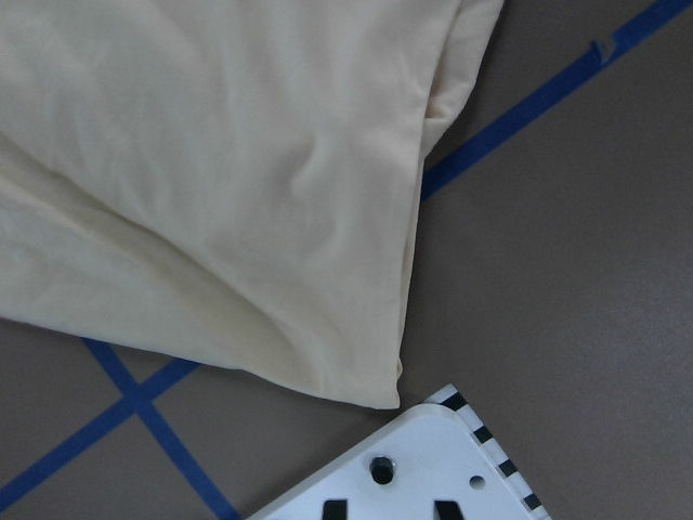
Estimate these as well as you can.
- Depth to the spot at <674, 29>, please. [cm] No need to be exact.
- The camera is 21 centimetres from the spot at <674, 29>.
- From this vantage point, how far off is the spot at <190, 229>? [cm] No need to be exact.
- Close to 22 centimetres.
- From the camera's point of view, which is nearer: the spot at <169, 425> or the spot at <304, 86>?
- It's the spot at <304, 86>.
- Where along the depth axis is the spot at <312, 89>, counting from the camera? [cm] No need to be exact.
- 21 centimetres.
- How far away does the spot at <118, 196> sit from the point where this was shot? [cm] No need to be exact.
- Roughly 22 centimetres.
